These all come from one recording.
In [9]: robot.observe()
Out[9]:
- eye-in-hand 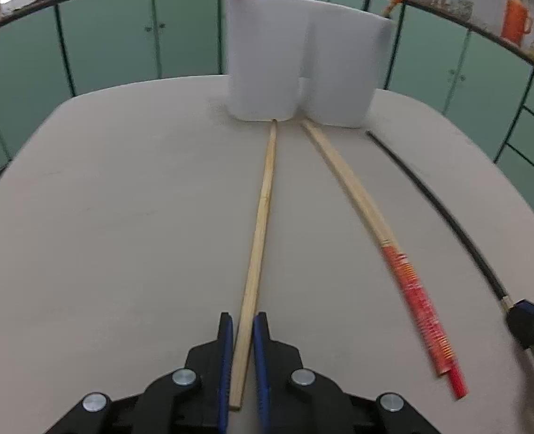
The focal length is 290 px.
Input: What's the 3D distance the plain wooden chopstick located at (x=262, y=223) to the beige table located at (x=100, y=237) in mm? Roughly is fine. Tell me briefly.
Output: About 97 mm.
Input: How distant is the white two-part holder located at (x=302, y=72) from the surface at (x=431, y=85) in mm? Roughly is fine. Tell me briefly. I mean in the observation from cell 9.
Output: 1425 mm
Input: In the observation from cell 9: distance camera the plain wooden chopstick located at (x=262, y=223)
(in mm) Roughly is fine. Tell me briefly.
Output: Depth: 165 mm.
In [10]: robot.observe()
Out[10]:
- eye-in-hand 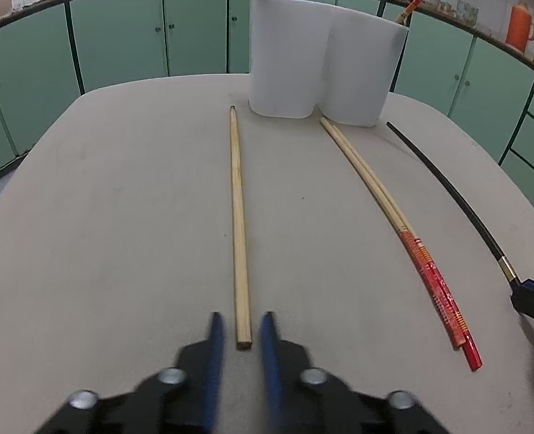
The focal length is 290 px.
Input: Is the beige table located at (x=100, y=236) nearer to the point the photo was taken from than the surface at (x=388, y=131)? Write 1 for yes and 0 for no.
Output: 1
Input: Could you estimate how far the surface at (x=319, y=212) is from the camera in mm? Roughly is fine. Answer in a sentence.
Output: I'd say 180 mm.
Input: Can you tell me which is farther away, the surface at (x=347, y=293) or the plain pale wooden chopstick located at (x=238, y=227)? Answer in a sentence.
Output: It would be the plain pale wooden chopstick located at (x=238, y=227).
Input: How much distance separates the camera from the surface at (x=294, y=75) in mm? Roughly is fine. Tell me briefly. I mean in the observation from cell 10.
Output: Roughly 244 mm from the viewpoint.
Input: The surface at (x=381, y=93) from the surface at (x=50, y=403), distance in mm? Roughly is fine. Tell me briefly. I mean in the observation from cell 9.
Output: Looks like 496 mm.
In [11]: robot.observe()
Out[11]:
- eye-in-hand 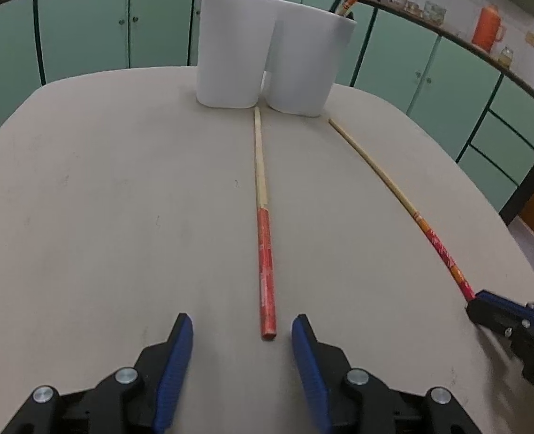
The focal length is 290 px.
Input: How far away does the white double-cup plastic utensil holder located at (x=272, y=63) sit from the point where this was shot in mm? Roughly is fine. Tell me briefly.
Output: Estimated at 265 mm.
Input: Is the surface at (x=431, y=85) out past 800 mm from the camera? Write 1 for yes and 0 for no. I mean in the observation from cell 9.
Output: 1
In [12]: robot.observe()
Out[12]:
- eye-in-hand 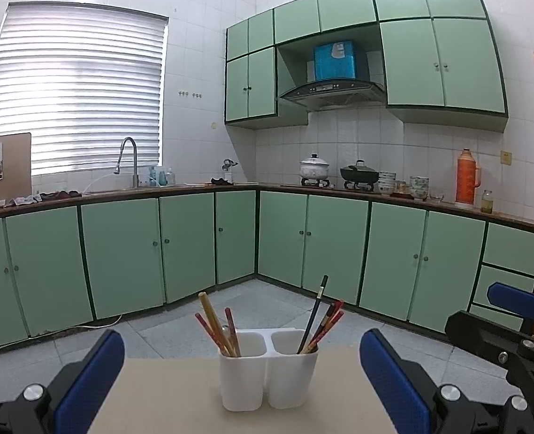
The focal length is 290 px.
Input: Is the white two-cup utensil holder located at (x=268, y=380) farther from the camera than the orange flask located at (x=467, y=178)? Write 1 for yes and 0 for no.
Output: 0
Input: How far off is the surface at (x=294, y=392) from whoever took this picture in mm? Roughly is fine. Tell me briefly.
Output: 393 mm, roughly.
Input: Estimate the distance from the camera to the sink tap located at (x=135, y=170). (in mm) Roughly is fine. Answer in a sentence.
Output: It's about 1940 mm away.
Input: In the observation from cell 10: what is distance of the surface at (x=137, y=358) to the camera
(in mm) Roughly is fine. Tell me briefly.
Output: Approximately 103 mm.
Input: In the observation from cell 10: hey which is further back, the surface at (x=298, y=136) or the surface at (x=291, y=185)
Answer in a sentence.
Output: It would be the surface at (x=298, y=136).
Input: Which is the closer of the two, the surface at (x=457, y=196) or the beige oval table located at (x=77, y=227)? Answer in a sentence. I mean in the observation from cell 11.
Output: That's the beige oval table located at (x=77, y=227).
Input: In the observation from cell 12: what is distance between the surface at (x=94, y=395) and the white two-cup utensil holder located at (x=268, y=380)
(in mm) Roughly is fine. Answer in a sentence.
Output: My estimate is 366 mm.
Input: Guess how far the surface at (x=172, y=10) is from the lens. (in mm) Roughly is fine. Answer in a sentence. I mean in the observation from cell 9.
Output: It's roughly 1205 mm from the lens.
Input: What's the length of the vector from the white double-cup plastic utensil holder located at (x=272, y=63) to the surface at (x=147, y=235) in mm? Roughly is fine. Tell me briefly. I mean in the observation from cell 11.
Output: 215 mm or so.
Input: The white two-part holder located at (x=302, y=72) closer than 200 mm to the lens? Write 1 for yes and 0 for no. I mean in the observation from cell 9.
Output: 0
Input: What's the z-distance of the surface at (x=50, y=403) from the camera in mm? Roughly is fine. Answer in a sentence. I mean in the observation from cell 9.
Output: I'd estimate 80 mm.
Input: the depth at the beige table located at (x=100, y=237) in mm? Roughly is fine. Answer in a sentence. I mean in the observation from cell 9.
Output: The depth is 151 mm.
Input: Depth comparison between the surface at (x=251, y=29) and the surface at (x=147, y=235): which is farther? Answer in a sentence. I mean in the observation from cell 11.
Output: I'd go with the surface at (x=251, y=29).
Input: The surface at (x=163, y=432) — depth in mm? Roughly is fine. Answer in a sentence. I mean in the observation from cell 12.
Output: It's 320 mm away.
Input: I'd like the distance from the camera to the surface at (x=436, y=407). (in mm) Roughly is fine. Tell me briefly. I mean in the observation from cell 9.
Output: 95 mm, roughly.
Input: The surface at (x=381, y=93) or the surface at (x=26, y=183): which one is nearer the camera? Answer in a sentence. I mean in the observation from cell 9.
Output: The surface at (x=26, y=183) is closer.
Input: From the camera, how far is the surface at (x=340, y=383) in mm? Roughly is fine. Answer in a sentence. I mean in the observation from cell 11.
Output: I'd estimate 75 mm.
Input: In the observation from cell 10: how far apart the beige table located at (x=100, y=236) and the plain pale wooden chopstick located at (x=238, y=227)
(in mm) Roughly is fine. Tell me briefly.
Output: About 83 mm apart.
